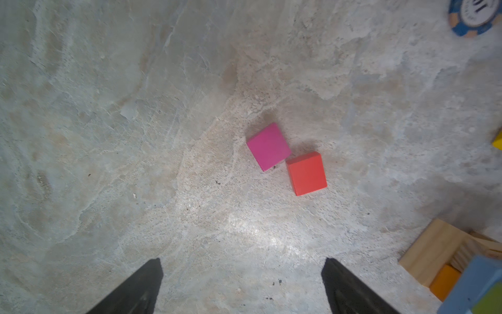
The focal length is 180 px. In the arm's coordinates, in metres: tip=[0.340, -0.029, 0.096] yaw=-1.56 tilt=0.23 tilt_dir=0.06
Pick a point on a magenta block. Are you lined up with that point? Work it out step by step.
Magenta block: at (268, 145)
Spot straight below the gripper: (241, 198)
Offset right in the image ~ 0.024 m
Offset up in the image ~ 0.053 m
Image right, in the arm's axes = (cos(yaw), sin(yaw)) = (cos(-1.56), sin(-1.56)) = (0.011, -1.000)
Image up, in the arm's axes = (-sin(yaw), cos(yaw)) = (1.000, 0.011)
Move = offset right * image right + offset up * image up = 0.024 * (0.011, -1.000) + 0.053 * (1.000, 0.011) = (0.053, -0.023) m
New position = tip + move = (0.340, -0.029) + (0.053, -0.023) = (0.393, -0.052) m
Distance to move = sqrt(0.053**2 + (-0.023)**2) = 0.058 m
Lined up (within 0.02 m)? 0.058 >= 0.02, so no
